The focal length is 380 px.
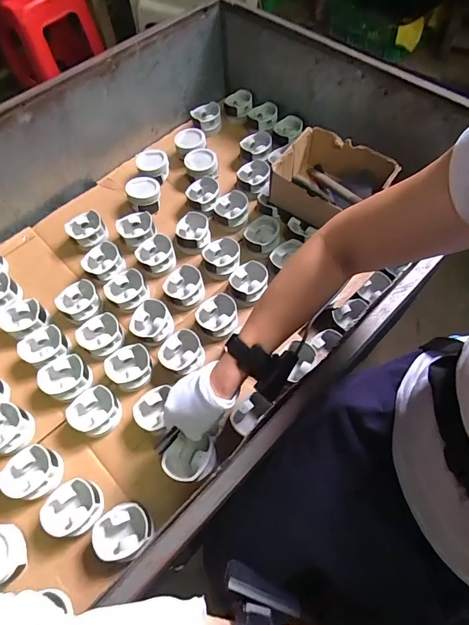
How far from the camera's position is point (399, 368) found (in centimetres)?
50.7

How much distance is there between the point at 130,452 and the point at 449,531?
465 mm

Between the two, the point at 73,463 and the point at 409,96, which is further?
the point at 409,96

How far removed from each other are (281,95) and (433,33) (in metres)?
1.094

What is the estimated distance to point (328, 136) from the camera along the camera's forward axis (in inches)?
30.30

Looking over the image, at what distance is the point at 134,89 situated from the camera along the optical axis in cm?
88.3

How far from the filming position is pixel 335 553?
43.0 centimetres

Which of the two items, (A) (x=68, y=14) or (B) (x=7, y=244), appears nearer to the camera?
(B) (x=7, y=244)

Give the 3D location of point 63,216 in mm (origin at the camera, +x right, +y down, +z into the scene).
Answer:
(-392, -221, 874)

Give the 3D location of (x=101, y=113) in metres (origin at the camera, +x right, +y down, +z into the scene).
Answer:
(-0.302, -0.451, 0.866)

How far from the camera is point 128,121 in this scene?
3.018ft

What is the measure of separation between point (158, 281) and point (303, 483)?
478 millimetres

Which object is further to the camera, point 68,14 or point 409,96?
point 68,14

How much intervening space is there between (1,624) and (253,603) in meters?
0.191

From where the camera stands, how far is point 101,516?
0.562 meters

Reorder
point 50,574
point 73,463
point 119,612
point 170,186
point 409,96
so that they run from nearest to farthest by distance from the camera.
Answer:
1. point 119,612
2. point 50,574
3. point 73,463
4. point 409,96
5. point 170,186

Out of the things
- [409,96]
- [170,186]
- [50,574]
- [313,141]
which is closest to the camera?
[50,574]

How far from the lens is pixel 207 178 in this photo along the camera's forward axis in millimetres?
852

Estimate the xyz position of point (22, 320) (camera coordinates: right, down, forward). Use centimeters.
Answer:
(-39.7, 1.5, 71.6)

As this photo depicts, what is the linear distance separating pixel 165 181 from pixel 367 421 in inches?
27.60

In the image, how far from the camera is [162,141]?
1002 millimetres

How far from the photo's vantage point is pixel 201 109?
0.975 metres

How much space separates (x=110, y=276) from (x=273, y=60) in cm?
61.0
